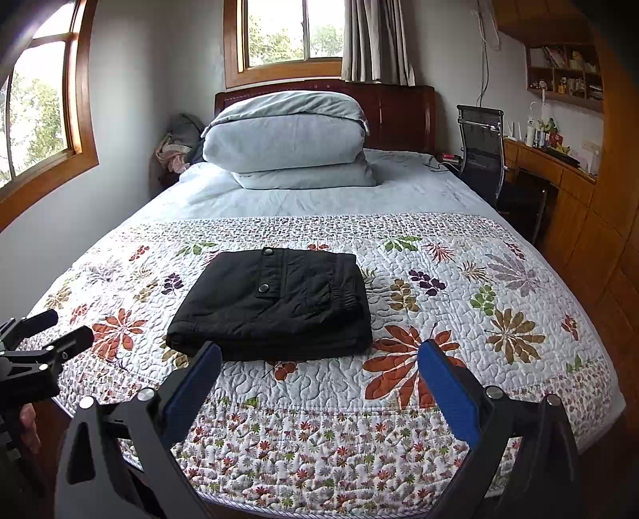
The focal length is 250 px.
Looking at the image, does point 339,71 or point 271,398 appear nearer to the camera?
point 271,398

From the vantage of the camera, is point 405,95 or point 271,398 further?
point 405,95

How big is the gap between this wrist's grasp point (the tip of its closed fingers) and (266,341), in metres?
0.224

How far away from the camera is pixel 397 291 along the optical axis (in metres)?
0.473

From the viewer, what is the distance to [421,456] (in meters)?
0.223

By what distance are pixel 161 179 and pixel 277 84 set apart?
4.256 feet

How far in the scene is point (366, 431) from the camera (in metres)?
0.264

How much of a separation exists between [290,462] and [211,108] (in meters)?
2.454

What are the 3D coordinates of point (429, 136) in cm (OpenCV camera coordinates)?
(90.3, -109.8, 164.0)

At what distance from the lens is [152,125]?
4.916 ft

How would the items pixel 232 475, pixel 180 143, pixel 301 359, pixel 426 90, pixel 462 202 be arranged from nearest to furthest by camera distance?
1. pixel 232 475
2. pixel 301 359
3. pixel 462 202
4. pixel 426 90
5. pixel 180 143

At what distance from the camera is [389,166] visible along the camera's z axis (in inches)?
50.75

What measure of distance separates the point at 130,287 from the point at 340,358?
1.856 feet

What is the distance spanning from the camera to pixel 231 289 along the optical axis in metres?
0.396

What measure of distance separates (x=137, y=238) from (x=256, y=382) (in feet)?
2.546

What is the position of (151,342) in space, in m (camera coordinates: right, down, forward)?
(-0.321, 0.137, 0.380)

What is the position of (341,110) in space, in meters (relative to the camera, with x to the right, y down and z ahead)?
(0.099, -0.698, 0.903)

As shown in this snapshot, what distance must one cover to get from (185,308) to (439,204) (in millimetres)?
887

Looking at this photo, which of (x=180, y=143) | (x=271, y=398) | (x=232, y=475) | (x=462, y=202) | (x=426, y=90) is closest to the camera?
(x=232, y=475)

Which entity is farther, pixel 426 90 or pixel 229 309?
pixel 426 90

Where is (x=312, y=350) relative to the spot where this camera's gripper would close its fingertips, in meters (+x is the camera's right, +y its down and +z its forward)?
(-0.010, 0.079, 0.218)

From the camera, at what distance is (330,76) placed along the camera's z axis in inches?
60.50

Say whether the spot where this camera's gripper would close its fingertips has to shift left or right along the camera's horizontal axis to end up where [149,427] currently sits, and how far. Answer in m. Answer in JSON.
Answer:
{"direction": "left", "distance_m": 0.056}

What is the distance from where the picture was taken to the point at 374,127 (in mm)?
1669

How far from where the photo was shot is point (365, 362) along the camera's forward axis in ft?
1.140

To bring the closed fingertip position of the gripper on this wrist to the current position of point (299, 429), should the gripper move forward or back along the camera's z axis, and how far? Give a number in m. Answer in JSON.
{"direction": "forward", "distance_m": 0.142}

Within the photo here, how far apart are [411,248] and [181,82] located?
2.490m
